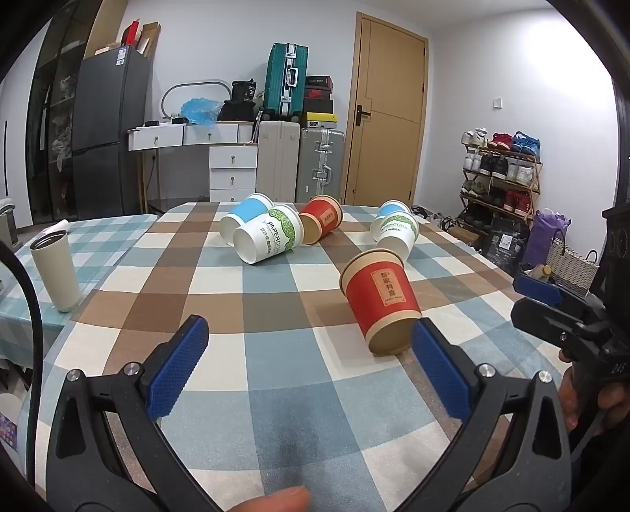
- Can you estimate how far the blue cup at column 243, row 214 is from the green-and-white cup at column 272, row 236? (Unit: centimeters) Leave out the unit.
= 7.5
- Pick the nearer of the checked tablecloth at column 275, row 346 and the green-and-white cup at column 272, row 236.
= checked tablecloth
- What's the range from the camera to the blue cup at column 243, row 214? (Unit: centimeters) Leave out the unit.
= 36.8
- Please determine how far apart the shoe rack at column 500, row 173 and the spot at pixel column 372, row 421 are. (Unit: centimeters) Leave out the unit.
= 197.6
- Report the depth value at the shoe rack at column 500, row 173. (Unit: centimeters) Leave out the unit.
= 134.7
